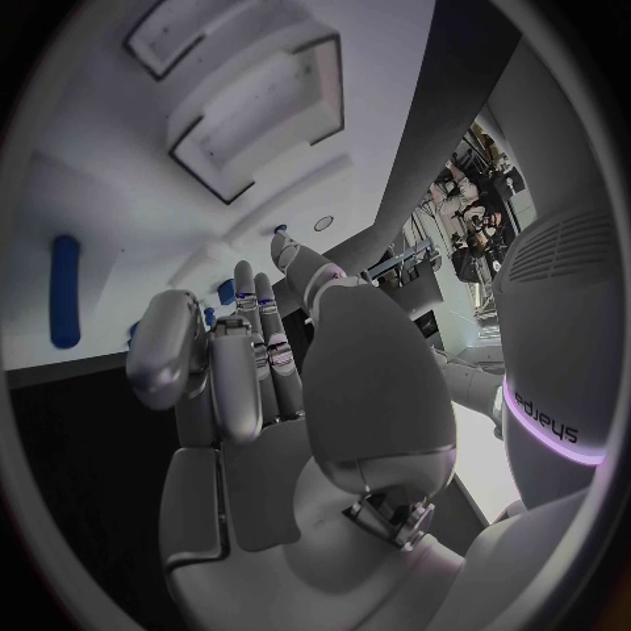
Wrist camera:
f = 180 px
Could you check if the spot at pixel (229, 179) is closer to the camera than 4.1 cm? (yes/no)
No
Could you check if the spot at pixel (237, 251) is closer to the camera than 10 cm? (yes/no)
No
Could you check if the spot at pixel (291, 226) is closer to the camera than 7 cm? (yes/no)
No
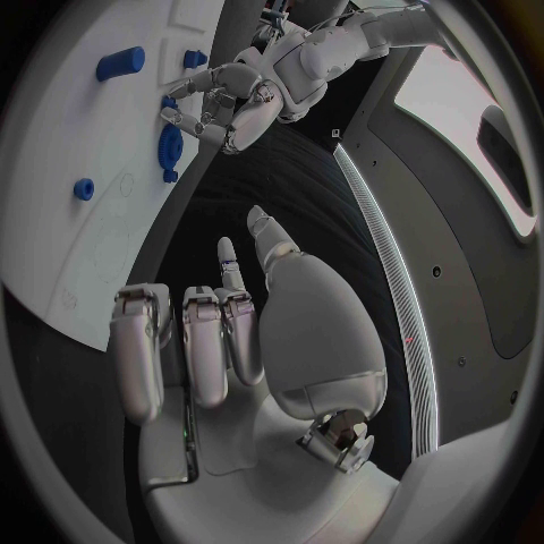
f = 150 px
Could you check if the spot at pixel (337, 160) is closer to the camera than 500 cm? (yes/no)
Yes
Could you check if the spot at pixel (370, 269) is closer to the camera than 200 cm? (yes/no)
Yes
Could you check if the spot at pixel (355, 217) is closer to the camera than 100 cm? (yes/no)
No
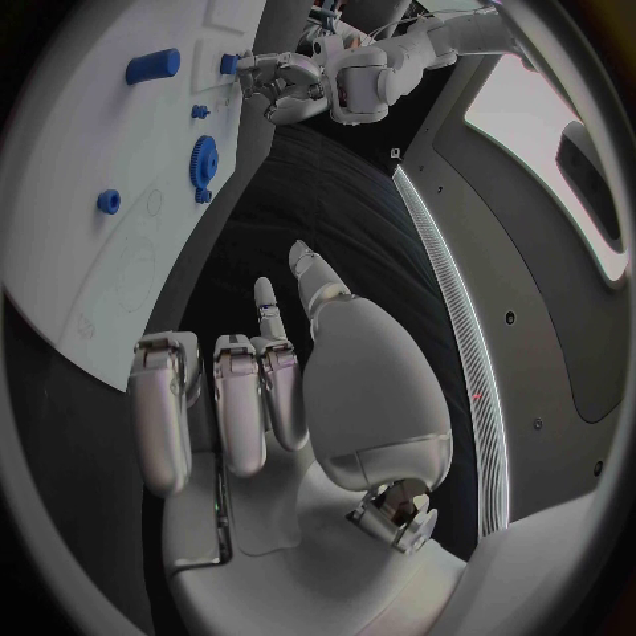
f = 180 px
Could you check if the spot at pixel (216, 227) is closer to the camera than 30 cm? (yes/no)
No
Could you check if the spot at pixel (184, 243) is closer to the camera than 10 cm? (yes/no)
No
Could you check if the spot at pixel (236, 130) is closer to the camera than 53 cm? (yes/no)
Yes
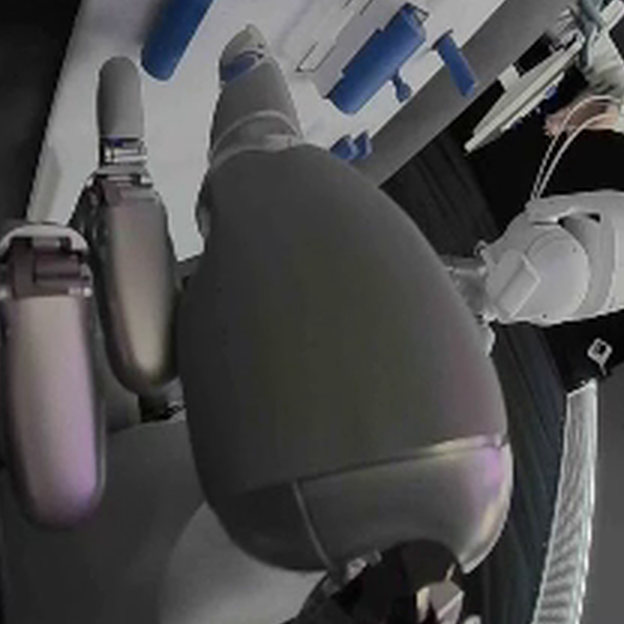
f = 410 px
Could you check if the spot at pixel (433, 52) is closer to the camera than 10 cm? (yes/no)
No
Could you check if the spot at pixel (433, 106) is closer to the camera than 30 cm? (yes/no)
No
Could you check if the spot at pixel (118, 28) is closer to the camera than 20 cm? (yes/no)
Yes
